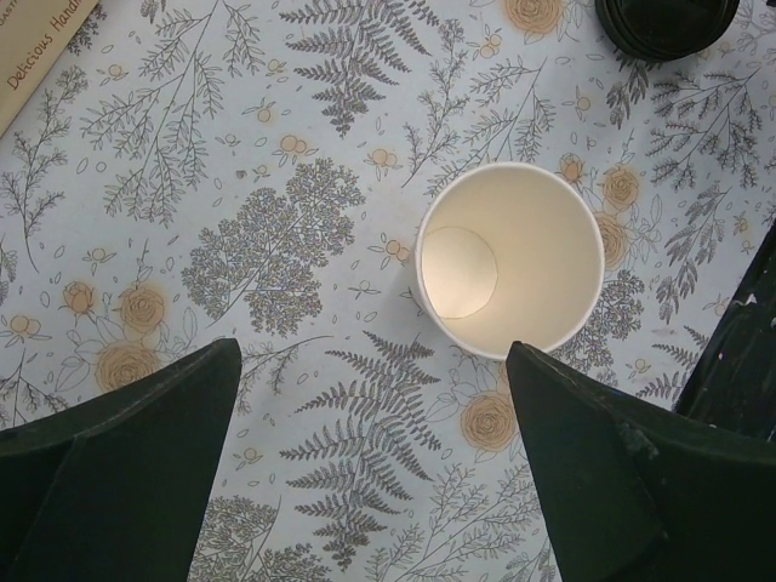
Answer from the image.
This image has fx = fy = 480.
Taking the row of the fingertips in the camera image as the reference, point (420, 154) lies above it.
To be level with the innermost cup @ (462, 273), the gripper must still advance 0.133 m.
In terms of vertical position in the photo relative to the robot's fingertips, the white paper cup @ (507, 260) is further up.
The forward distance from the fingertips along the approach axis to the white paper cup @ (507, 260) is 0.130 m.
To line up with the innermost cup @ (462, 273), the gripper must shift right.
